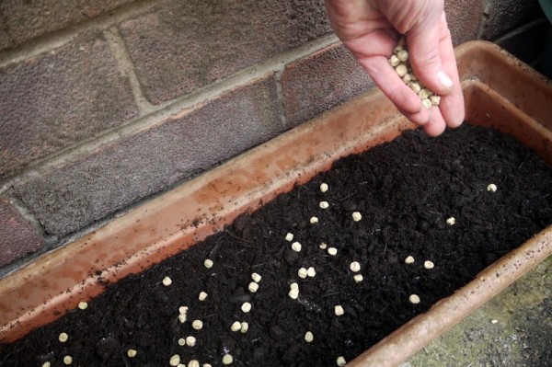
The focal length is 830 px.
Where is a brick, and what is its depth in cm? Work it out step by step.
Position in the image: (153, 159)
Edge pixels: (33, 212), (278, 102)
Size in pixels = sqrt((278 - 33)^2 + (212 - 102)^2) = 269 px
Real size ≈ 20.5 cm
Distance = focal length * real size / size in pixels = 830 * 20.5 / 269 = 63.3 cm
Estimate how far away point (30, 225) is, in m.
0.612
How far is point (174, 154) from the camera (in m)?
0.640
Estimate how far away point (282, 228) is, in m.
0.650
